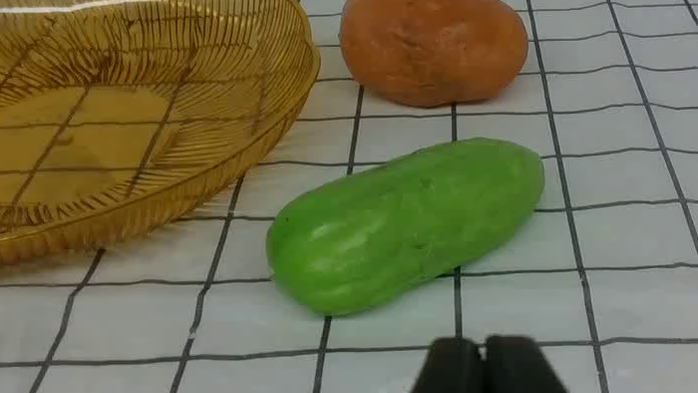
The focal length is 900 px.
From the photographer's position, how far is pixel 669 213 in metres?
0.382

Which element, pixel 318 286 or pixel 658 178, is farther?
pixel 658 178

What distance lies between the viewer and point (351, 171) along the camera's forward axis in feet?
1.398

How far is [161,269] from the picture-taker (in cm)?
37.9

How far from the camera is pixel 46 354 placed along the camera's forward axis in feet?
1.134

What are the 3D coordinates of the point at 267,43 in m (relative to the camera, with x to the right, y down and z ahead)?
(-0.044, -0.083, 0.497)

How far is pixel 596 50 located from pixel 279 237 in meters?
0.260

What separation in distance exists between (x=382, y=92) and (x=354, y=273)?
0.158 m

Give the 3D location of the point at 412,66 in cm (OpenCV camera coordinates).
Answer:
(3.1, -6.4, 44.1)

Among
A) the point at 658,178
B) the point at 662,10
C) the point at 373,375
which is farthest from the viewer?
the point at 662,10

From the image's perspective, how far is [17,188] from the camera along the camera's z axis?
0.435m

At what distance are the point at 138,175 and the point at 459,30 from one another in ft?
0.544

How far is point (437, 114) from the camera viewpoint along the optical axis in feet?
1.511

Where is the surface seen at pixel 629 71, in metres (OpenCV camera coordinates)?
(0.155, -0.069, 0.485)

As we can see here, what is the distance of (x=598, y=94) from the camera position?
1.532 feet

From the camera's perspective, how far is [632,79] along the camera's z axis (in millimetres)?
477

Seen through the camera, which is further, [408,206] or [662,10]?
[662,10]

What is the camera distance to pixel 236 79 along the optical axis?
0.495m

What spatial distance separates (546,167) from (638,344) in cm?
11.7

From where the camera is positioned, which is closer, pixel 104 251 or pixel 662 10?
pixel 104 251

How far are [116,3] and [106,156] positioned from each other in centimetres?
11.8

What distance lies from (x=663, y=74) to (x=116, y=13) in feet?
1.007

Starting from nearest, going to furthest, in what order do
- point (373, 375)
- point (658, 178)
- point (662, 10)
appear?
1. point (373, 375)
2. point (658, 178)
3. point (662, 10)
